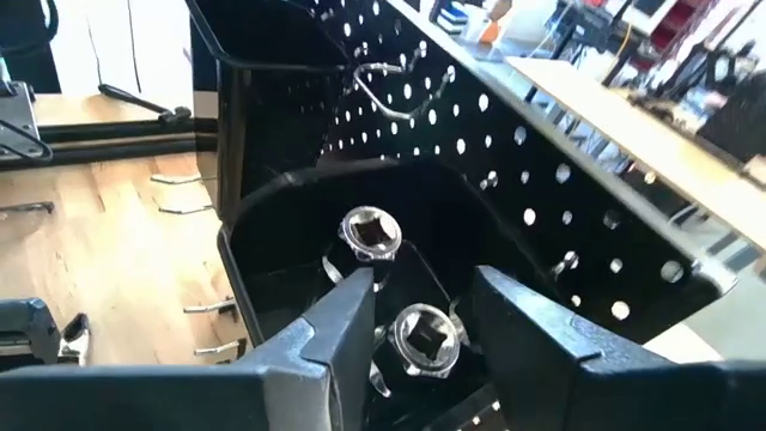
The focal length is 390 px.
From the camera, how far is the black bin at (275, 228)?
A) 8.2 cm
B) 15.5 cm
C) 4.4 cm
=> B
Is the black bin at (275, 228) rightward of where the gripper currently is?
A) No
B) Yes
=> A
